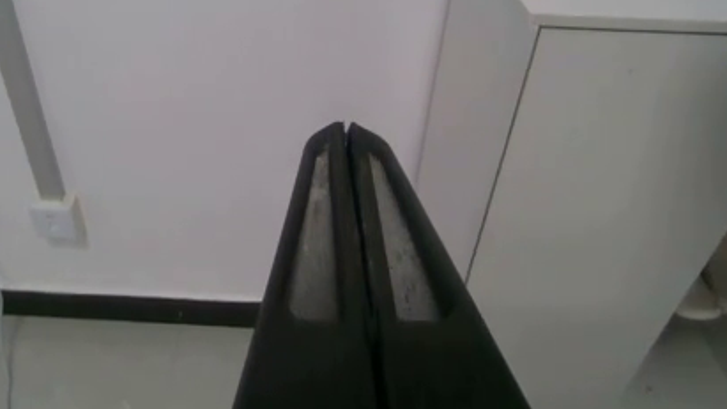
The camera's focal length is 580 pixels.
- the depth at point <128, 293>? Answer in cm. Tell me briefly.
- Point <128, 293> sits 111.2 cm from the camera.
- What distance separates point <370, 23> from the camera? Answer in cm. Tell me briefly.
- From the lens, point <370, 23> is about 78.4 cm away.
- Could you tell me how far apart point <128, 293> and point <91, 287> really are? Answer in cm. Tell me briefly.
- distance from point <128, 293> to point <91, 287> is roughly 7.3 cm
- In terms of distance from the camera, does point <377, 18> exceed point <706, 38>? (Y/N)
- Y
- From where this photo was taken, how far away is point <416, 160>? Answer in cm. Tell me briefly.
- Measured from the camera, point <416, 160> is 93.3 cm away.
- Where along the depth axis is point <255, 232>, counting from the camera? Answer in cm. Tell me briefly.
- The estimated depth of point <255, 232> from the camera is 102.9 cm.
